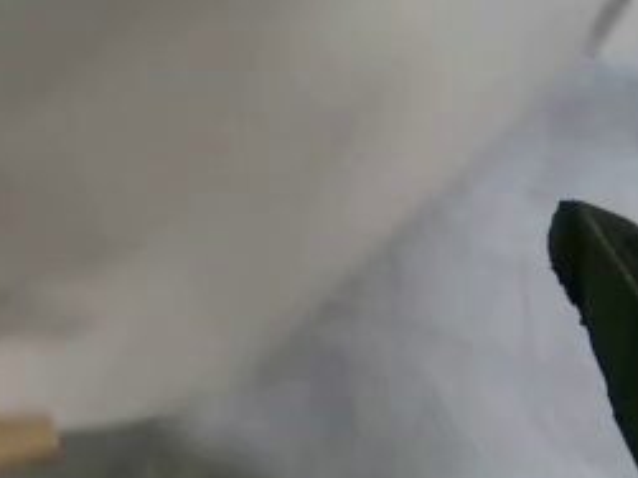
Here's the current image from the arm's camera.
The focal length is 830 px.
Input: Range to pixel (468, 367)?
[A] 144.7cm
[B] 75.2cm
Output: B
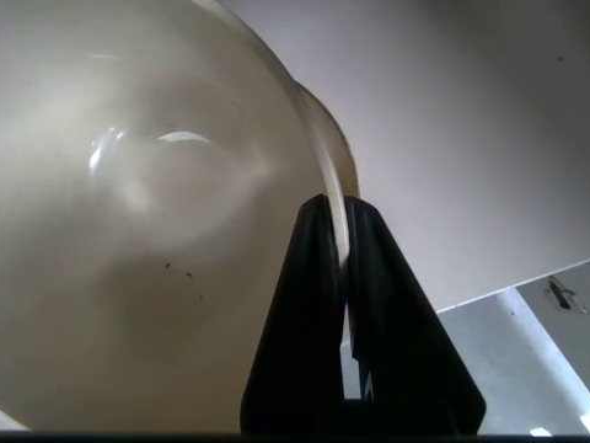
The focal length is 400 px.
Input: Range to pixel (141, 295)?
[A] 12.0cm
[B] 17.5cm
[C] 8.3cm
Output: B
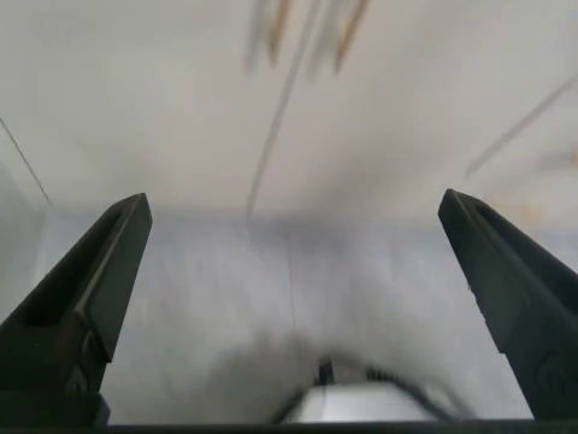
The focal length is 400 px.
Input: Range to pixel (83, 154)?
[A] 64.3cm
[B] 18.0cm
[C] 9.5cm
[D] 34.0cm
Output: A
